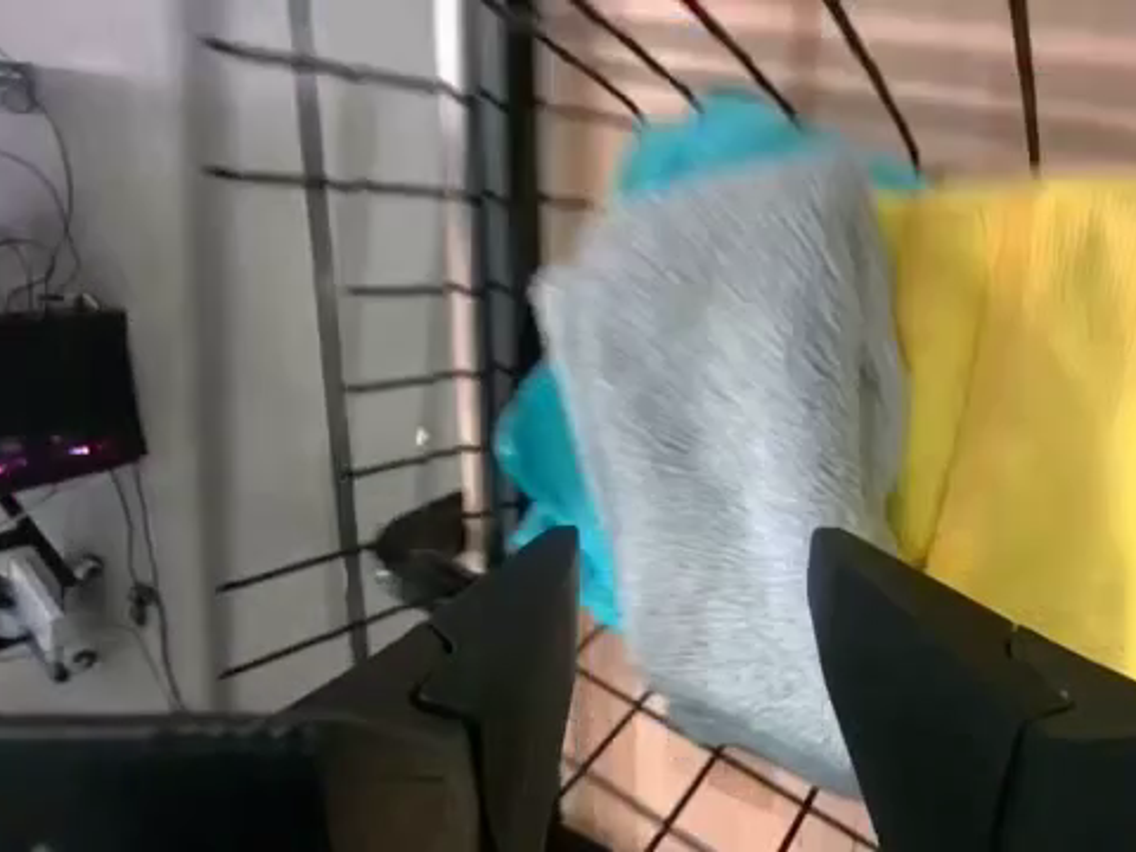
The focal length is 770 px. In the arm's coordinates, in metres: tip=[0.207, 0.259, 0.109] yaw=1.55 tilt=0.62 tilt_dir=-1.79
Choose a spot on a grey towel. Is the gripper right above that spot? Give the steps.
Grey towel: at (739, 450)
Going straight down, the gripper lands at: (884, 452)
Error right in the image ≈ -0.025 m
Error up in the image ≈ 0.001 m
Image right, in the arm's axes = (cos(yaw), sin(yaw)) = (cos(1.55), sin(1.55)) = (0.021, 1.000)
Image up, in the arm's axes = (-sin(yaw), cos(yaw)) = (-1.000, 0.021)
Move = error right * image right + error up * image up = -0.025 * (0.021, 1.000) + 0.001 * (-1.000, 0.021) = (-0.002, -0.025) m
Goal = tip + move = (0.207, 0.259) + (-0.002, -0.025) = (0.205, 0.234) m
Distance to move = sqrt((-0.002)^2 + (-0.025)^2) = 0.025 m
Lined up (within 0.02 m)? 0.025 >= 0.02, so no
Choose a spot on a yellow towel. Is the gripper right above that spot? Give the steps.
Yellow towel: at (1127, 427)
Going straight down, the gripper lands at: (884, 452)
Error right in the image ≈ 0.045 m
Error up in the image ≈ 0.008 m
Image right, in the arm's axes = (cos(yaw), sin(yaw)) = (cos(1.55), sin(1.55)) = (0.021, 1.000)
Image up, in the arm's axes = (-sin(yaw), cos(yaw)) = (-1.000, 0.021)
Move = error right * image right + error up * image up = 0.045 * (0.021, 1.000) + 0.008 * (-1.000, 0.021) = (-0.007, 0.045) m
Goal = tip + move = (0.207, 0.259) + (-0.007, 0.045) = (0.200, 0.304) m
Distance to move = sqrt((-0.007)^2 + 0.045^2) = 0.046 m
Lined up (within 0.02 m)? 0.046 >= 0.02, so no
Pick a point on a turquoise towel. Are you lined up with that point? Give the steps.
Turquoise towel: at (562, 474)
Going straight down, the gripper lands at: (884, 452)
Error right in the image ≈ -0.094 m
Error up in the image ≈ -0.021 m
Image right, in the arm's axes = (cos(yaw), sin(yaw)) = (cos(1.55), sin(1.55)) = (0.021, 1.000)
Image up, in the arm's axes = (-sin(yaw), cos(yaw)) = (-1.000, 0.021)
Move = error right * image right + error up * image up = -0.094 * (0.021, 1.000) + (-0.021) * (-1.000, 0.021) = (0.019, -0.094) m
Goal = tip + move = (0.207, 0.259) + (0.019, -0.094) = (0.226, 0.165) m
Distance to move = sqrt(0.019^2 + (-0.094)^2) = 0.096 m
Lined up (within 0.02 m)? 0.096 >= 0.02, so no
